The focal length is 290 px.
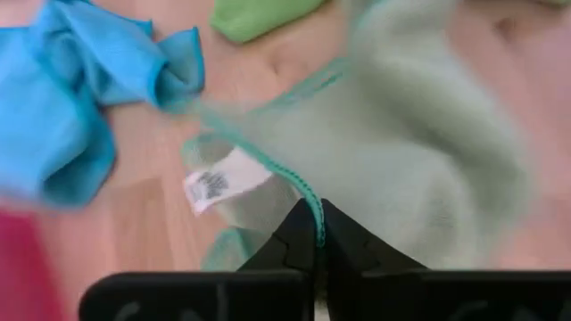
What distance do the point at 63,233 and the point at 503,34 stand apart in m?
0.379

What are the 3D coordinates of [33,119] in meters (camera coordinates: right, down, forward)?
(-0.203, -0.034, 0.228)

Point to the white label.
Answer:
(212, 185)

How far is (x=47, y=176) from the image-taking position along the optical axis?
0.205 meters

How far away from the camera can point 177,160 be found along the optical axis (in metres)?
0.235

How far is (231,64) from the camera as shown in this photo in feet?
0.812

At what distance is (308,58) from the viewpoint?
236 mm

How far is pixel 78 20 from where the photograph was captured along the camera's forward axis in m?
0.212

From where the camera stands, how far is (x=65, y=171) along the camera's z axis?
223mm

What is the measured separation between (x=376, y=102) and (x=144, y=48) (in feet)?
0.589

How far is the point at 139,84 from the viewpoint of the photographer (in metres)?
0.217

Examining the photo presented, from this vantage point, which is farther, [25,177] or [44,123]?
[44,123]

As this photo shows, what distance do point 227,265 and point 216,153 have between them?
8.5cm

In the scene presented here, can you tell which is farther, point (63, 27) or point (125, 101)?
point (125, 101)

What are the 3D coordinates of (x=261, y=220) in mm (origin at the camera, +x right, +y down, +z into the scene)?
(-18, 40, 201)

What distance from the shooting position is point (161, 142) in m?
0.241

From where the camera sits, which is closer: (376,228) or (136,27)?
(376,228)

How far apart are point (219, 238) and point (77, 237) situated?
0.406ft
